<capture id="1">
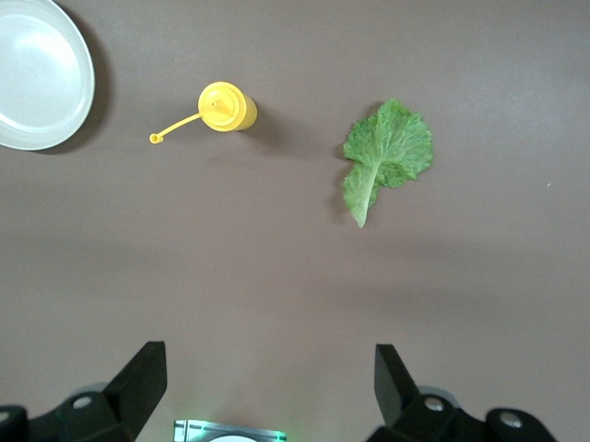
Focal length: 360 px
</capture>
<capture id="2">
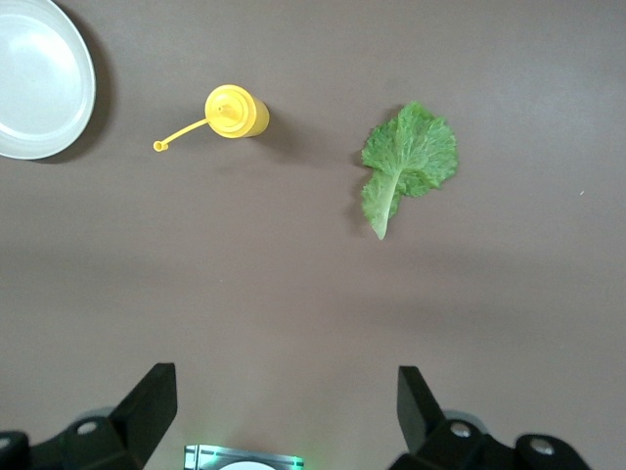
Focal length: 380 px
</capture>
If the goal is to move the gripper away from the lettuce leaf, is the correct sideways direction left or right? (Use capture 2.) Left.
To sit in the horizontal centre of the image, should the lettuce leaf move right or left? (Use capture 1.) Left.
